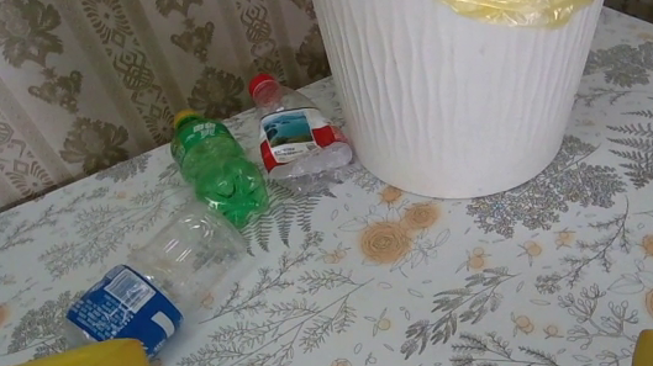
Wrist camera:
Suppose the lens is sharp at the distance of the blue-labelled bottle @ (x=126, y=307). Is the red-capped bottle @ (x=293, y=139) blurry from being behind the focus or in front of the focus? Behind the focus.
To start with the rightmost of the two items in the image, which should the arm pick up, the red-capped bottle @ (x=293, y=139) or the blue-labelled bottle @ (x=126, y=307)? The red-capped bottle.
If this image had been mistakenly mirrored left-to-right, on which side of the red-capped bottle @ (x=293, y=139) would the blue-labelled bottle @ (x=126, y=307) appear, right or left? Right.
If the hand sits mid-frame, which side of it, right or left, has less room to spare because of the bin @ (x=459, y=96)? Right.
